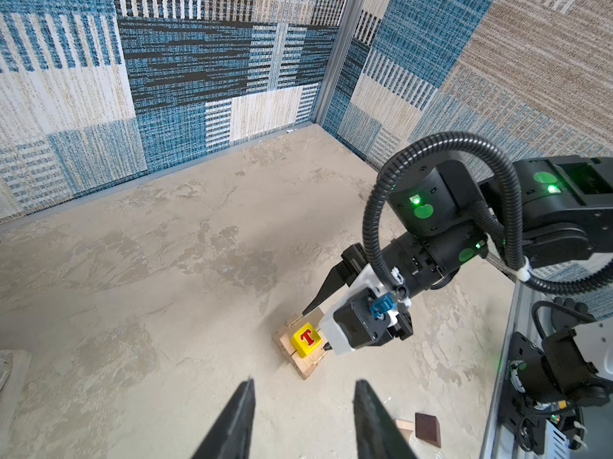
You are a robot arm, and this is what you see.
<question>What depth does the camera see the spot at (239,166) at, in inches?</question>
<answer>24.1in</answer>
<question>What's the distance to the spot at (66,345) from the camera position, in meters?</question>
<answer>0.325m</answer>
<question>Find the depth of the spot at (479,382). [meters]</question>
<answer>0.466m</answer>
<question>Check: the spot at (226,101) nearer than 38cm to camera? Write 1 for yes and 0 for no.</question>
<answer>0</answer>
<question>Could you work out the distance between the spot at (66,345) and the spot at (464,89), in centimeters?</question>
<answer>84.9cm</answer>
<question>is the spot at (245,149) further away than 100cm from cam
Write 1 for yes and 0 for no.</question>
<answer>0</answer>
